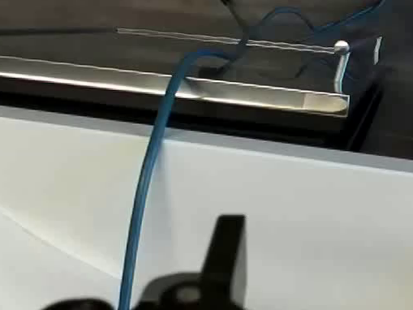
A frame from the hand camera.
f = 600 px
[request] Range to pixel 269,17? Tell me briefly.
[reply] Estimated at 125.2 cm.
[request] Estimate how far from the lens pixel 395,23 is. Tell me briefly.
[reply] Roughly 117.8 cm.
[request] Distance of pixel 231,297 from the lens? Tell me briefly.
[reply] Depth: 12.4 cm.
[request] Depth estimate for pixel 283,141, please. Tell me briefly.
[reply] It's 49.9 cm away.
